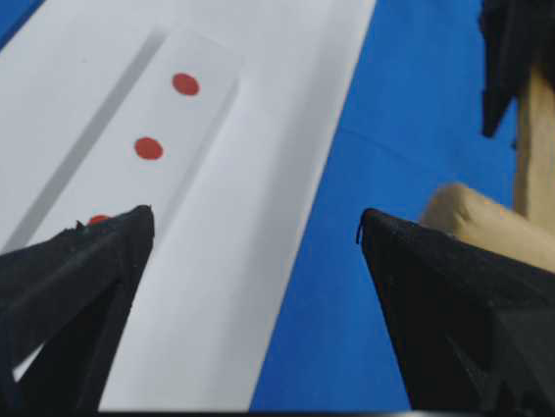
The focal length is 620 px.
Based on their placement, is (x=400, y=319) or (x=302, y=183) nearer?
(x=400, y=319)

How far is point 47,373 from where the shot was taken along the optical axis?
12.7 cm

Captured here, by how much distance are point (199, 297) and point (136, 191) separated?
0.234 feet

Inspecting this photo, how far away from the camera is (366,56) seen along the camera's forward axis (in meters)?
0.534

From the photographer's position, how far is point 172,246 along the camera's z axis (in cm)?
36.9

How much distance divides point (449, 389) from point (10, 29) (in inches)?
15.20

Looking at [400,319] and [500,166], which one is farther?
[500,166]

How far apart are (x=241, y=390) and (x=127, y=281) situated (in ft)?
0.698

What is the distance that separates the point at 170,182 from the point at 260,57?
0.156m

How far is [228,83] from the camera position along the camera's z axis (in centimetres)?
42.7

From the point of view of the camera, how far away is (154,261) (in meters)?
0.360

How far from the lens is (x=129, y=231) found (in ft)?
0.470

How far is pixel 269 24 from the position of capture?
1.645 ft

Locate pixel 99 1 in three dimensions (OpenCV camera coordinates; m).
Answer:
(-0.128, -0.149, 0.443)

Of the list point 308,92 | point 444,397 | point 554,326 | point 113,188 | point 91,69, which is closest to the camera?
point 554,326

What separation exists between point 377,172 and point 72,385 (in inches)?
14.59

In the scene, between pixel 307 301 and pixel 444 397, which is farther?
pixel 307 301

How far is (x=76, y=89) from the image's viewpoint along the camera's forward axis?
39.8cm

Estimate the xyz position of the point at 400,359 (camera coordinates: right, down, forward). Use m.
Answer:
(0.027, 0.033, 0.140)

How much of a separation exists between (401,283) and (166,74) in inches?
12.10

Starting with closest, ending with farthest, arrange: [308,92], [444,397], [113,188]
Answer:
[444,397]
[113,188]
[308,92]

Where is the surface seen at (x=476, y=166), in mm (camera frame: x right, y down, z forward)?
(163, -35, 519)

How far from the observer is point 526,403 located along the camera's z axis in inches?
3.38
